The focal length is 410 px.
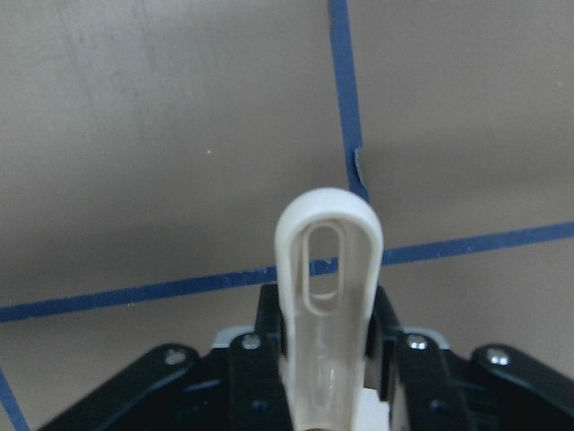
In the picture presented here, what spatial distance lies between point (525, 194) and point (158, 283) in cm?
20.9

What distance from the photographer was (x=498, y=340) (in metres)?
0.245

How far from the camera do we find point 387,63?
20.5cm

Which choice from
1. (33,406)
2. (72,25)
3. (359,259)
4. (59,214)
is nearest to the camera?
(359,259)

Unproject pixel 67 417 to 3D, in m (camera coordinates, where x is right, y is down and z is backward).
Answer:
(-0.044, 0.040, -0.081)

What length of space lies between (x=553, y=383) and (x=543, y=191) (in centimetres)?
15.7

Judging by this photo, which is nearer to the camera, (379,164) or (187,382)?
(187,382)

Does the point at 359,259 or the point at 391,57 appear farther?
the point at 391,57

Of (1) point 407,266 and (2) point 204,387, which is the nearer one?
(2) point 204,387

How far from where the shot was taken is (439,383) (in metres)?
0.088

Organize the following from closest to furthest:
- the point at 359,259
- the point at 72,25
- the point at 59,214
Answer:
the point at 359,259
the point at 72,25
the point at 59,214

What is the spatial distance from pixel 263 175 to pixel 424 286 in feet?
0.366

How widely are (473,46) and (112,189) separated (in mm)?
199

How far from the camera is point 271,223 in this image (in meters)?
0.227

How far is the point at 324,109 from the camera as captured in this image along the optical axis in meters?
0.211

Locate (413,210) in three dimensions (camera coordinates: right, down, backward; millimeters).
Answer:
(66, -2, -225)

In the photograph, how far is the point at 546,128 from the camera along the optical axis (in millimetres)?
213

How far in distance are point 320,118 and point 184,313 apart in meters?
0.136

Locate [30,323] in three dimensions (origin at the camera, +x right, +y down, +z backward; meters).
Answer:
(-0.156, 0.065, -0.247)

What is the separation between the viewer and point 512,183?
221 millimetres

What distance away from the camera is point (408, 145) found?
0.216 meters

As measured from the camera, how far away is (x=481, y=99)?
0.209m
